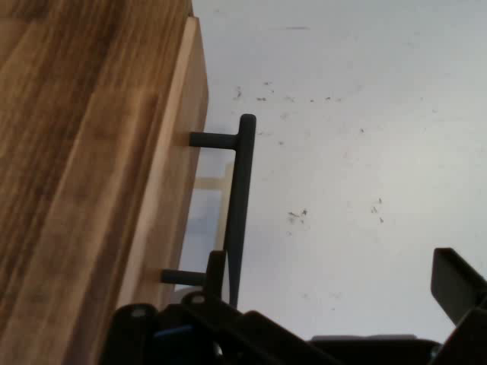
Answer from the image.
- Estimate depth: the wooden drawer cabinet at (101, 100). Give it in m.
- 0.322 m from the camera.
